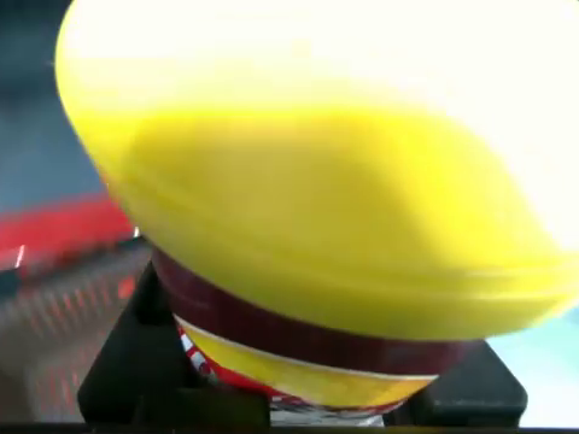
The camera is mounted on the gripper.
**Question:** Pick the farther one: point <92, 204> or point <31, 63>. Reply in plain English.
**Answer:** Point <31, 63>, by depth.

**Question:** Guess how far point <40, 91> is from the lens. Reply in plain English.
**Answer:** Somewhere near 0.404 m.

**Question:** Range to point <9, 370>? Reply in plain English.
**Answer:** Somewhere near 0.343 m.

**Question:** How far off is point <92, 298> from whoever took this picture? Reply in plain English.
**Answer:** It's about 0.363 m away.

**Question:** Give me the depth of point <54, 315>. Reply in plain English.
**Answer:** That's 0.350 m.

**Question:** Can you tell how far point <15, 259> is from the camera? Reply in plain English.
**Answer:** Around 0.333 m.

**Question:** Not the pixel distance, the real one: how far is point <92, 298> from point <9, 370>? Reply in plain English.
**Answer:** Around 0.098 m.

